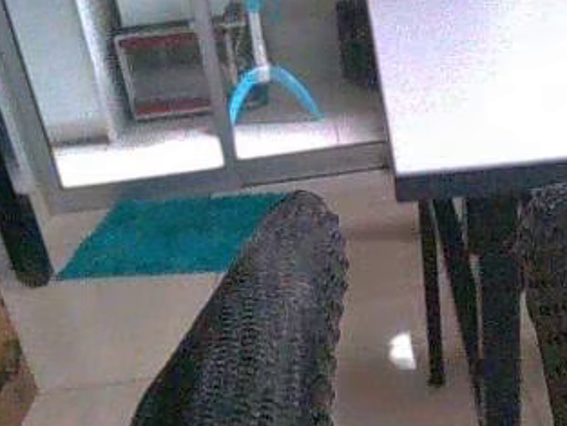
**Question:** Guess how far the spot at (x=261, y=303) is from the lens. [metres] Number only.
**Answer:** 0.073

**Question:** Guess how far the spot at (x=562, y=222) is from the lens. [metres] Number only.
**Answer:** 0.085

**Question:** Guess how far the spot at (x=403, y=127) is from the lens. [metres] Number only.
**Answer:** 0.423

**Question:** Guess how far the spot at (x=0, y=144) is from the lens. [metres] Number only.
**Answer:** 1.464

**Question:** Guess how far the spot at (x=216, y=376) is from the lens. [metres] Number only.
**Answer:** 0.066

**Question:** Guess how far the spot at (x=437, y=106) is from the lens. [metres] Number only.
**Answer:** 0.442

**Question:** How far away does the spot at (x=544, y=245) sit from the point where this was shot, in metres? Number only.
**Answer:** 0.087

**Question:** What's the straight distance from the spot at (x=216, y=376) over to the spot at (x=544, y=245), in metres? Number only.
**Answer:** 0.044

